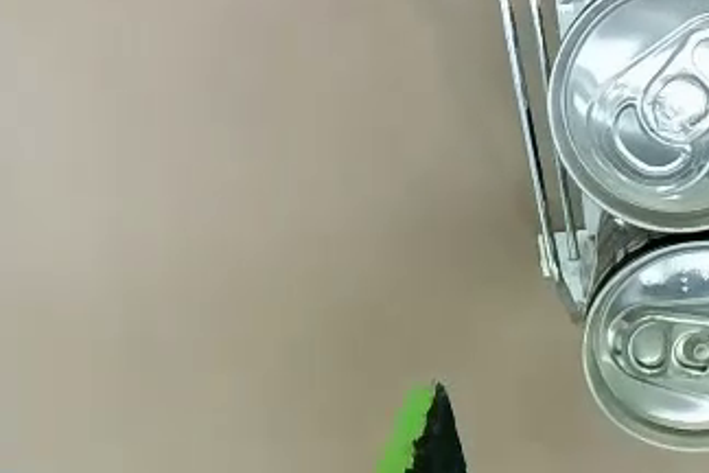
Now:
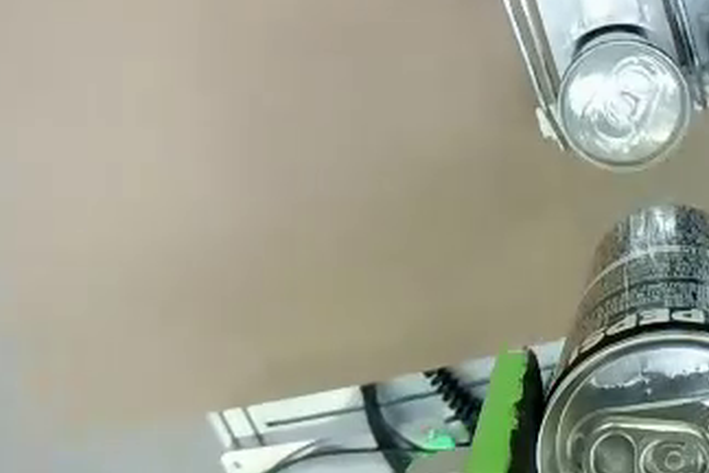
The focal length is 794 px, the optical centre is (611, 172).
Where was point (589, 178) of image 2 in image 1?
hidden
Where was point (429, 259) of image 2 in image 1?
[358, 403]
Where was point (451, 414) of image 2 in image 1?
out of view
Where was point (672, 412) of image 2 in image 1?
moved
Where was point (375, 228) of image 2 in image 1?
[288, 350]
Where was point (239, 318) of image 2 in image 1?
[110, 414]
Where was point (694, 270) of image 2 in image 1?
moved
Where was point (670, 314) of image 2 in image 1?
moved
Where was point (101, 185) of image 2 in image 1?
out of view
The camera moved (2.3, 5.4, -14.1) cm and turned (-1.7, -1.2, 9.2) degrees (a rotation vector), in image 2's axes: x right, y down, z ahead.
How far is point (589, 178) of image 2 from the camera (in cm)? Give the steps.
Match in image 1: hidden, so can't triangulate
Depth by eye ≈ 45.1 cm
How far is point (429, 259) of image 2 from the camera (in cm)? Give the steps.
Match in image 1: (358, 403)
Lens distortion: too large to triangulate
Depth by eye ≈ 46.7 cm
